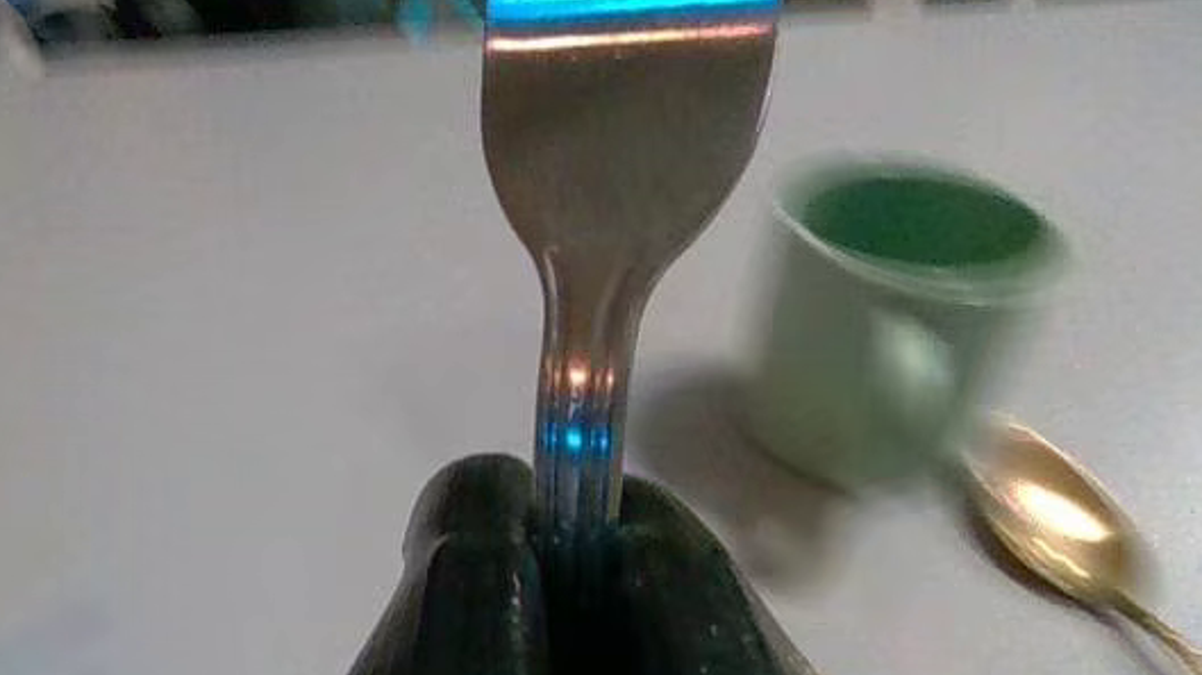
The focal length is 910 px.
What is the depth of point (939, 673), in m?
0.23
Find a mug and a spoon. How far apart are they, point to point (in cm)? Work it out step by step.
Mug: pixel (887, 321), depth ≈ 24.7 cm
Spoon: pixel (1039, 503), depth ≈ 26.9 cm
Difference across the image ≈ 7.5 cm
Depth difference = 26.9 - 24.7 = 2.2 cm
Straight-line distance = √(difference across the image² + depth difference²) = √(7.5² + 2.2²) = 7.8 cm
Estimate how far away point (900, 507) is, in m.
0.28
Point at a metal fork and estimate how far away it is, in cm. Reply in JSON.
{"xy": [630, 3], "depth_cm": 9.1}
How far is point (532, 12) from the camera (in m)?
0.09
